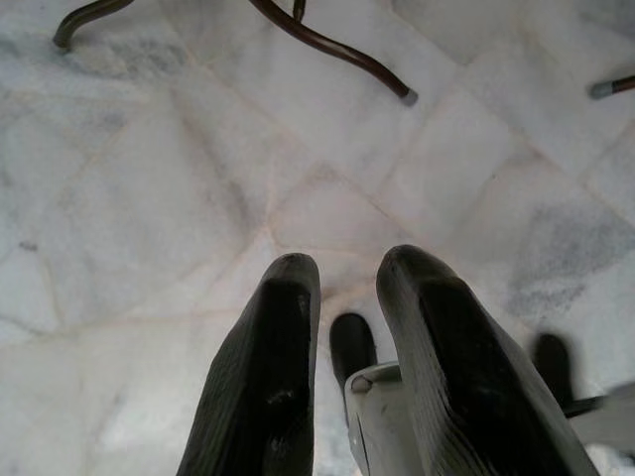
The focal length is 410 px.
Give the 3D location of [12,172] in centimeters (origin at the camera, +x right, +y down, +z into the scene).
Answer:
(-54.2, -11.3, 70.5)

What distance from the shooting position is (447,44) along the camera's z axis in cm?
72.3

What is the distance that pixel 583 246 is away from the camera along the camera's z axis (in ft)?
2.206

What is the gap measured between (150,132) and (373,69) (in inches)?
15.76

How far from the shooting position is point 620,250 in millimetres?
670

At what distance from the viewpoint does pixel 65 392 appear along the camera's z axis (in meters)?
0.657

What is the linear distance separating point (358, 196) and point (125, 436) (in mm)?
551

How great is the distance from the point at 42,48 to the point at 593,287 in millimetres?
1060

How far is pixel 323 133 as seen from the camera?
702mm

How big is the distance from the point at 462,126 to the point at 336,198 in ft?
0.847

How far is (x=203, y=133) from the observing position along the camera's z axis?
705 millimetres

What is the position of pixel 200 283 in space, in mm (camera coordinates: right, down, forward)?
(-198, 79, 672)

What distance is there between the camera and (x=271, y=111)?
2.321 ft

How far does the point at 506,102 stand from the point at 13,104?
886mm

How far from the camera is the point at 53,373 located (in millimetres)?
661

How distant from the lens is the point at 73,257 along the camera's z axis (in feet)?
2.242

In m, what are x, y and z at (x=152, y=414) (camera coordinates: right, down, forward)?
(-0.271, 0.290, 0.648)

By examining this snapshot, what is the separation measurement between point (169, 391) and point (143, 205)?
31.5cm
